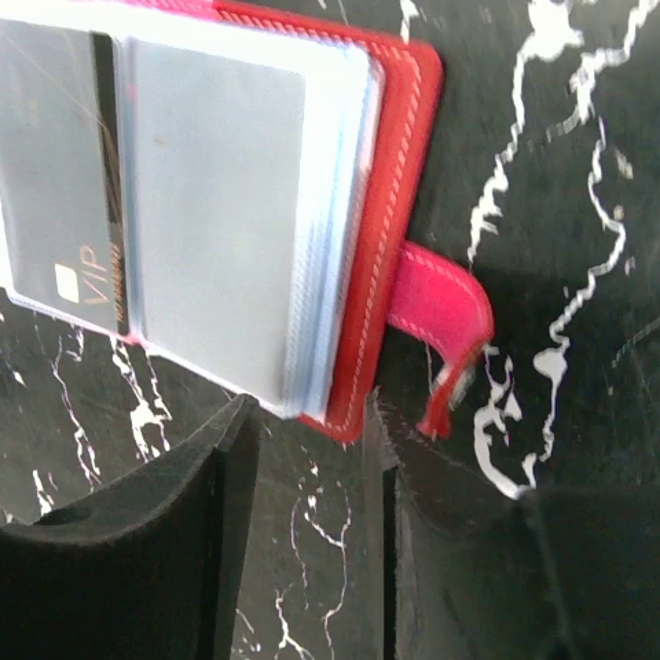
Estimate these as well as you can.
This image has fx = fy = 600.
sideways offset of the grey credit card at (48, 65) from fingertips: 6.9 centimeters to the left
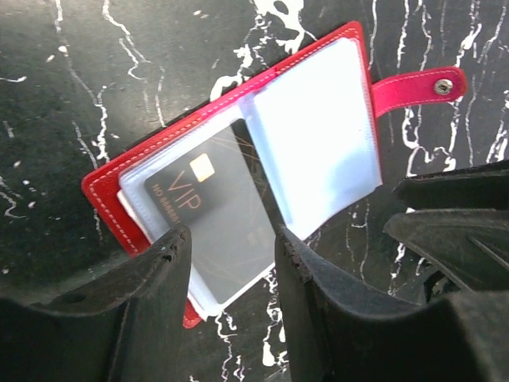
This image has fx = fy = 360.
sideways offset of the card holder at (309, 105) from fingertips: 3.9 centimeters to the right
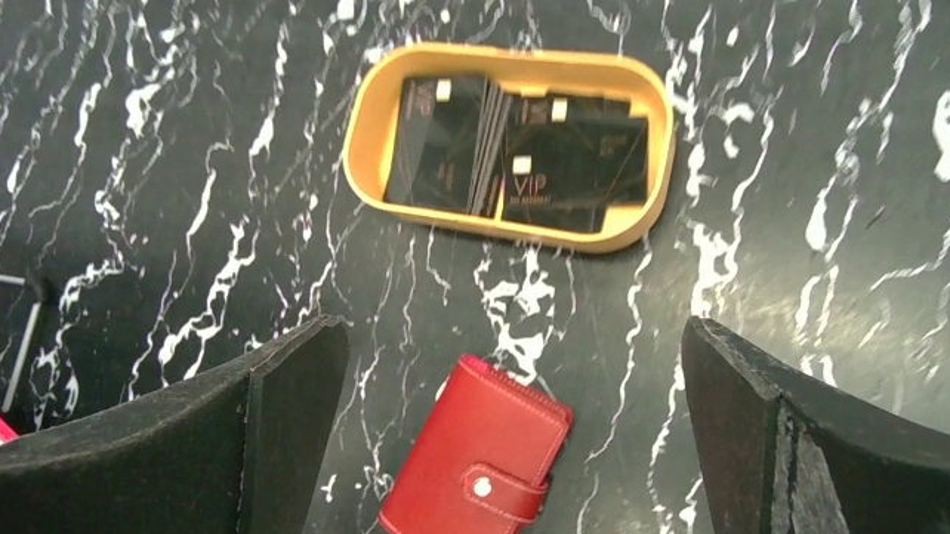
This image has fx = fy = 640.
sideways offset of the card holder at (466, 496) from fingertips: 3.3 centimeters to the left
